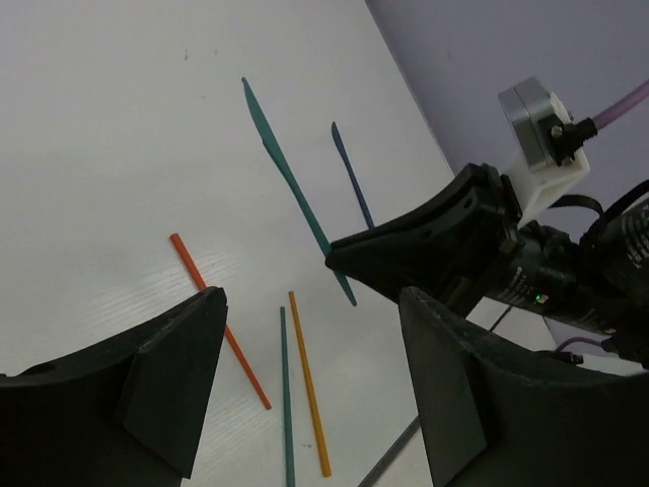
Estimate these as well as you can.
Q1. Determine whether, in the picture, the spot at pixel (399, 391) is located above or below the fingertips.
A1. Below

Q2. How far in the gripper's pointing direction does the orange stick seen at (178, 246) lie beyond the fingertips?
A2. 6.0 inches

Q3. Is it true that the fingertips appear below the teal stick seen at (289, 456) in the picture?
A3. No

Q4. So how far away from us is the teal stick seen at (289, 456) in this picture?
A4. 14.5 inches

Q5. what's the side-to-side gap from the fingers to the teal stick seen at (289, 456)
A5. Left by 1.2 inches

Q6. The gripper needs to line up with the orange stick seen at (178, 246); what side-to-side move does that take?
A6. Left by 5.1 inches

